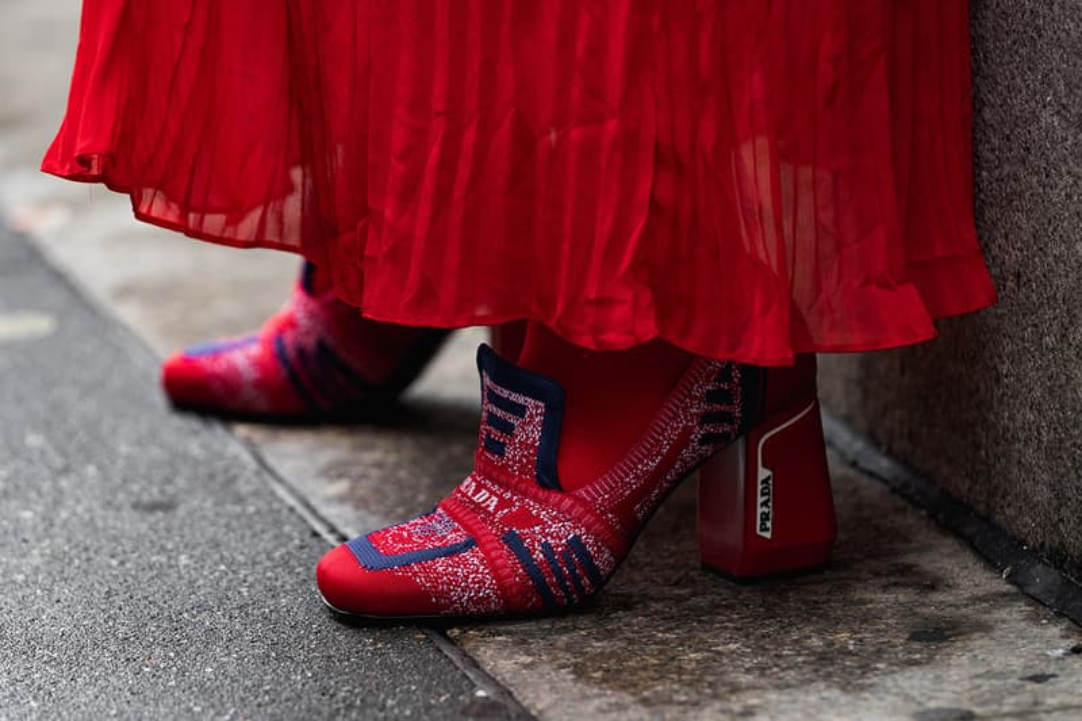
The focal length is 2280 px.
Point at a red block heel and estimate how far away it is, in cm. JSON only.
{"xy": [768, 498], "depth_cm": 99.3}
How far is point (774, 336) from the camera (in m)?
0.90
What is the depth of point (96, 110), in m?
0.92
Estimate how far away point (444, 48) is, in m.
0.90
